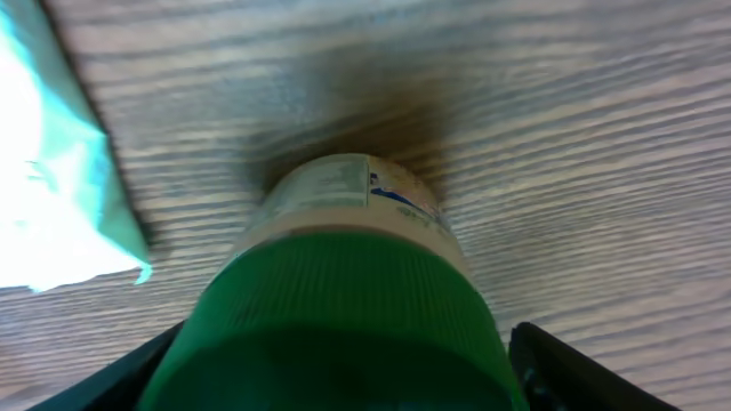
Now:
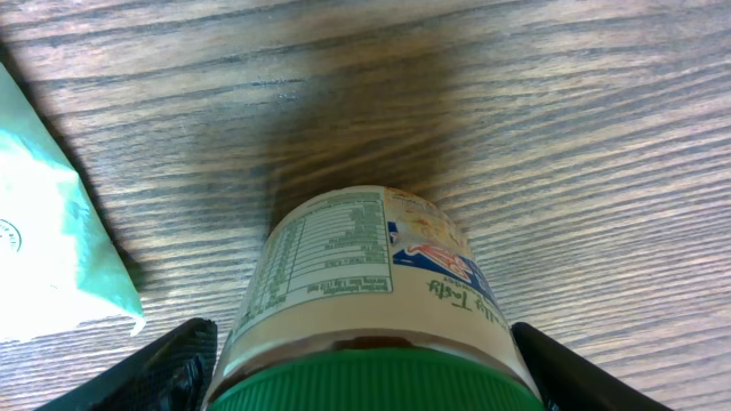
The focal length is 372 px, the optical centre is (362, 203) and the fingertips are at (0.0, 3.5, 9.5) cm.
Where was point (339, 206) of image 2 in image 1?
[332, 163]
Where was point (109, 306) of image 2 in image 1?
[120, 250]
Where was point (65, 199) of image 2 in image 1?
[92, 155]
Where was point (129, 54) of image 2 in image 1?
[156, 33]
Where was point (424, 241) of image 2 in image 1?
[398, 187]
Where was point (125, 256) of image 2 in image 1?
[136, 215]
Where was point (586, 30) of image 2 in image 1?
[535, 23]
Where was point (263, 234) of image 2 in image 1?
[260, 198]
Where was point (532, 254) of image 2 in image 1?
[501, 225]
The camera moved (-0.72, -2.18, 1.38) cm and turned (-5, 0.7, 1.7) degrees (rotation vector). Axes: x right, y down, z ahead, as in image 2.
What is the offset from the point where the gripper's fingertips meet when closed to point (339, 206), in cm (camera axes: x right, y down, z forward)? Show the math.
Same point in image 1: (332, 163)
Lens distortion: small
Corrected for the turn = (332, 163) rotated by (5, -0.7, -1.7) degrees = (325, 131)
Disparity in y = 131 - 206 = -75 px
Pixels from centre = 131 - 203 = -72 px
Depth = (focal length · move down - pixels from centre · move ahead) / disparity = (372 · (-2.18) - (-72) · 1.38) / (-75) = (-810.96 - (-99.36)) / (-75) = -711.6 / (-75) = 9.5 cm
Right of the camera = (x - centre x) · depth / focal length = (339 - 362) · 9.5 / 372 = -0.6 cm
Down from the camera = (y - centre y) · depth / focal length = (206 - 203) · 9.5 / 372 = 0.1 cm
Offset = (right, down, depth) - fingertips = (-0.6, 0.1, 9.5) - (0.0, 3.5, 9.5) = (-0.6, -3.4, 0.0) cm
Is that point where the fingertips would close? no
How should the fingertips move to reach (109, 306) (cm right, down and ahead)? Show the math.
Same point in image 1: (120, 250)
Lens distortion: small
Corrected for the turn = (120, 250) rotated by (5, -0.7, -1.7) degrees = (116, 225)
Disparity in y = 225 - 306 = -81 px
Pixels from centre = 225 - 203 = 22 px
Depth = (focal length · move down - pixels from centre · move ahead) / disparity = (372 · (-2.18) - 22 · 1.38) / (-81) = (-810.96 - 30.36) / (-81) = -841.32 / (-81) = 10.4 cm
Right of the camera = (x - centre x) · depth / focal length = (109 - 362) · 10.4 / 372 = -7.1 cm
Down from the camera = (y - centre y) · depth / focal length = (306 - 203) · 10.4 / 372 = 2.9 cm
Offset = (right, down, depth) - fingertips = (-7.1, 2.9, 10.4) - (0.0, 3.5, 9.5) = (-7.1, -0.6, 0.9) cm
Is that point where the fingertips would close? no
